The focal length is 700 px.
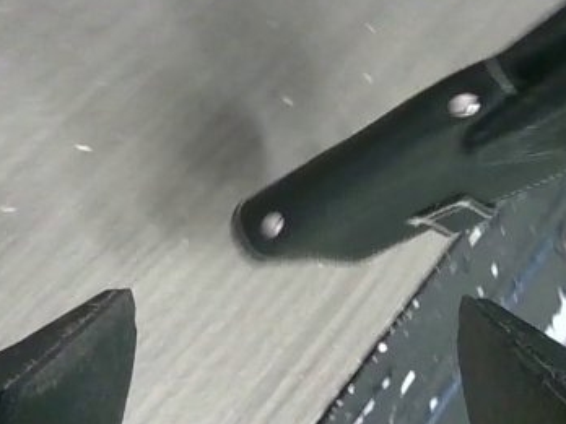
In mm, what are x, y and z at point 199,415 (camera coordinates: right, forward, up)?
(-36, 301, -87)

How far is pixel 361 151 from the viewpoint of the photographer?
214 millimetres

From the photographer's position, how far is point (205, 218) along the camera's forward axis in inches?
11.58

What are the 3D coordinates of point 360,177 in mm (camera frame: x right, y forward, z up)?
(24, 215, 10)

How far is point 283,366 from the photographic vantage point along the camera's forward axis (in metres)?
0.326

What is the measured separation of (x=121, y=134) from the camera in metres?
0.269

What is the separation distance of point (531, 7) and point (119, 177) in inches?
10.88

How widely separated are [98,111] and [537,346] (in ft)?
0.654

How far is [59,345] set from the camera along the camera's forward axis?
10.9 cm

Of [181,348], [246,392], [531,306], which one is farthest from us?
[531,306]

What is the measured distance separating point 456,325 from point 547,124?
23.2 centimetres

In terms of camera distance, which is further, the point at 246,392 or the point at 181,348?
the point at 246,392

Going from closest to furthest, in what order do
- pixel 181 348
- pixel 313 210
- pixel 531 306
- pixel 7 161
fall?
pixel 313 210
pixel 7 161
pixel 181 348
pixel 531 306

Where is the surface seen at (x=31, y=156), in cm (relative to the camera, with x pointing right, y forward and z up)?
(-8.8, 25.1, 1.9)

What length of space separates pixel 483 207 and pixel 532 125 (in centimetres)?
4.6

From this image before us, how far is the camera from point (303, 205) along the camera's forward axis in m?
0.224

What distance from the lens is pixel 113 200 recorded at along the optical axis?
270 millimetres

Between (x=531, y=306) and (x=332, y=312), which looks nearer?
(x=332, y=312)

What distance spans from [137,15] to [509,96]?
149mm

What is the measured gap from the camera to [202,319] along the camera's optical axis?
29.8 centimetres

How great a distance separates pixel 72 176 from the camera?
260 millimetres

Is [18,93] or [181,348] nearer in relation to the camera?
[18,93]

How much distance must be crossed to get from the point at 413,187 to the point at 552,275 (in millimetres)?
269
